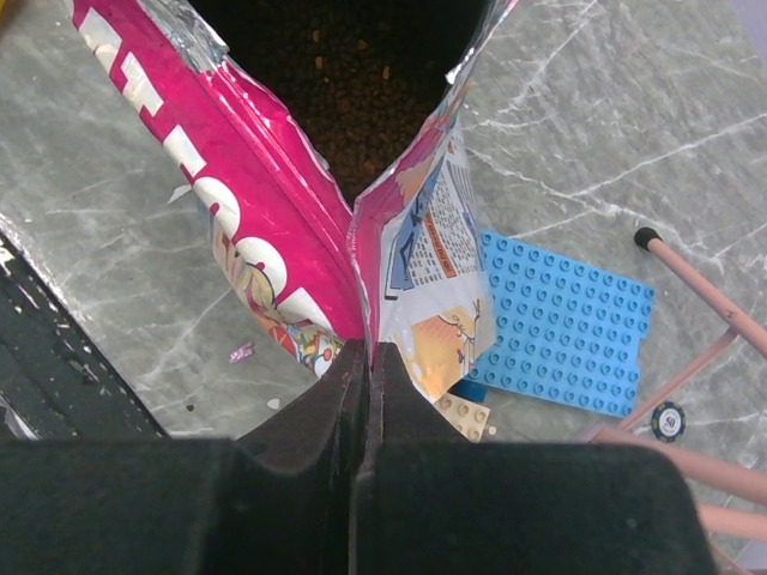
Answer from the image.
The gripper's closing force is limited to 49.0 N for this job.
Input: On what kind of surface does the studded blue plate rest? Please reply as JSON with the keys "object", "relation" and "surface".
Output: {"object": "blue studded plate", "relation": "on", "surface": "grey marble-patterned surface"}
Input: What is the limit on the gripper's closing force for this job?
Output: 49.0 N
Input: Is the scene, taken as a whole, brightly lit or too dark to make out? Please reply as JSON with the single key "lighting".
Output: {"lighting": "brightly lit"}
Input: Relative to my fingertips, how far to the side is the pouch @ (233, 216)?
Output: Left 4.1 cm.
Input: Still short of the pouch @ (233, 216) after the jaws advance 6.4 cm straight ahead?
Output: Nope.
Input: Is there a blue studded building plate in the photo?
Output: Yes, there is.
